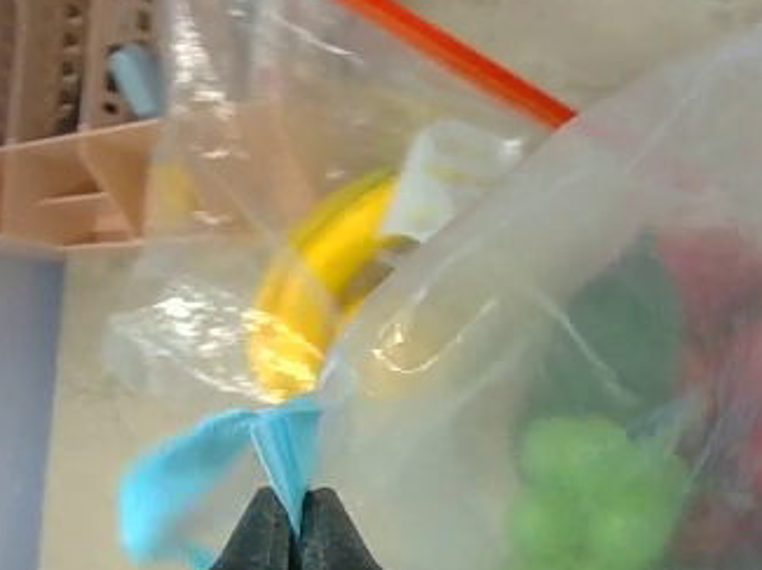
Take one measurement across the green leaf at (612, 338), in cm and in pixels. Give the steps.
True size ~ 5.5 cm
Edge pixels: (602, 415), (623, 257)
Size in the image = sqrt((623 - 602)**2 + (415 - 257)**2) = 159 px
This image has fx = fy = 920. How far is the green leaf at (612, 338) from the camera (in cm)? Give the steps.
Depth = focal length * true size / size in the image = 920 * 5.5 / 159 = 31.8 cm
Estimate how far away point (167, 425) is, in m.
0.650
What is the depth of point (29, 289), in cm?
75.6
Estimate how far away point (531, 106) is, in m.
0.368
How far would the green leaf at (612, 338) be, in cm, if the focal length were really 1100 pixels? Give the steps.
Depth = focal length * true size / size in the image = 1100 * 5.5 / 159 = 38.1 cm
